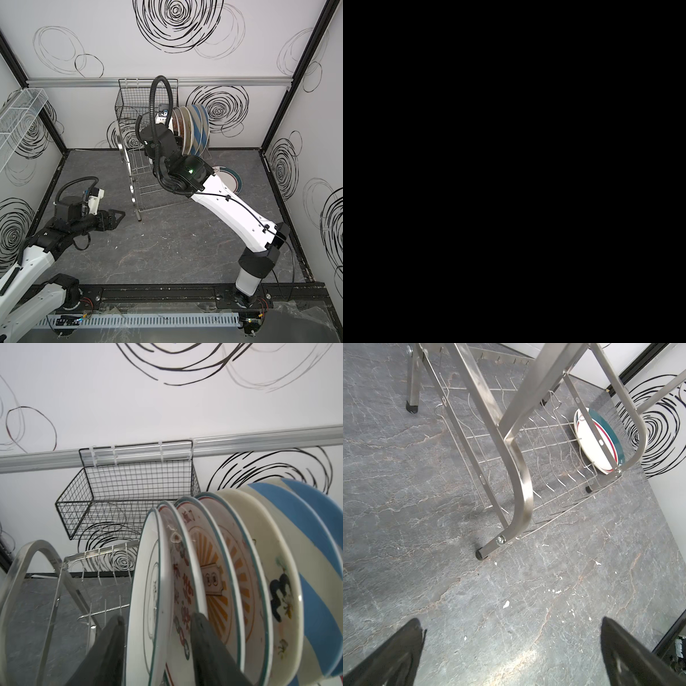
Prompt: Along the gripper's forward direction, how far do the fingertips have left to the whitish plate @ x=146, y=580 in m?
Response: 0.122 m.

Prompt: Going 0.099 m along the direction the fingers point: short of the cartoon plate @ x=280, y=590 still?
Response: No.

Prompt: The cartoon plate @ x=280, y=590 — left of the gripper or not?
Response: No.

